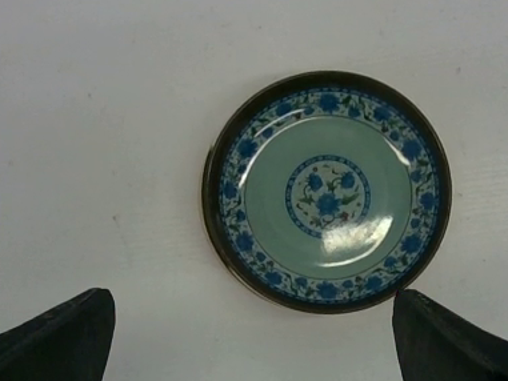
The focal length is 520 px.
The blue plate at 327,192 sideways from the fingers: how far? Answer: The side-to-side move that centers the gripper on the blue plate at 327,192 is 1.6 inches to the right.
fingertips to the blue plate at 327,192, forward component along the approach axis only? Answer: Ignoring sideways offset, the blue plate at 327,192 is ahead of the fingertips along the tool axis by 5.9 inches.
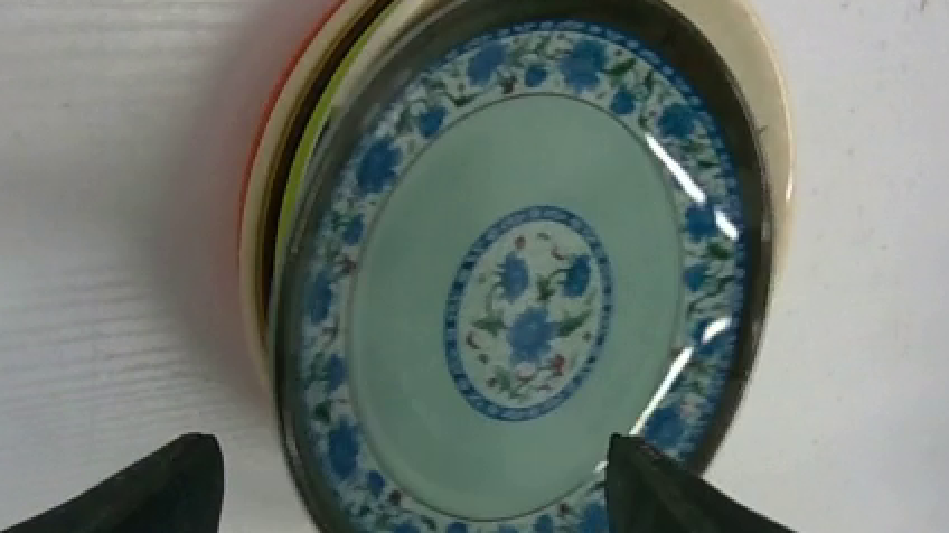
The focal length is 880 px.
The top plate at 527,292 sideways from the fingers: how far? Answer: The side-to-side move that centers the gripper on the top plate at 527,292 is 1.0 inches to the right.
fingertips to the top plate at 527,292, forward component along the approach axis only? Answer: Ignoring sideways offset, the top plate at 527,292 is ahead of the fingertips along the tool axis by 2.5 inches.
